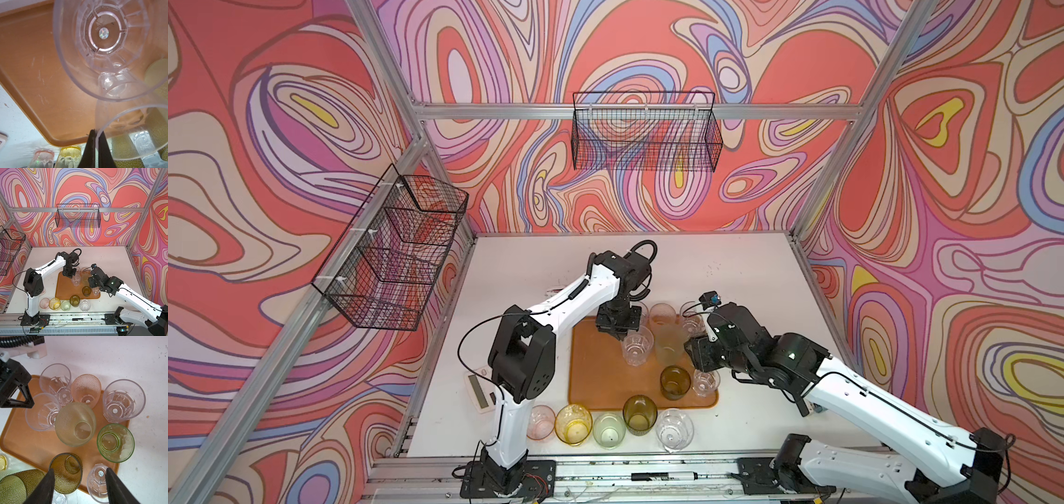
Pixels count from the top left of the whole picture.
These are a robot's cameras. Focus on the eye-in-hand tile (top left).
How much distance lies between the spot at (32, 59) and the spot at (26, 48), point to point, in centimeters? 1.5 cm.
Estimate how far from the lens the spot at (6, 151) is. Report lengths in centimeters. 28.9 cm.
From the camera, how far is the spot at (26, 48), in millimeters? 145 mm.
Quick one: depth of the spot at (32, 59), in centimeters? 15.3 cm.
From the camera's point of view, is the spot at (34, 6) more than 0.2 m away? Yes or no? No.
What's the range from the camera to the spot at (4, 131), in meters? 0.245 m.
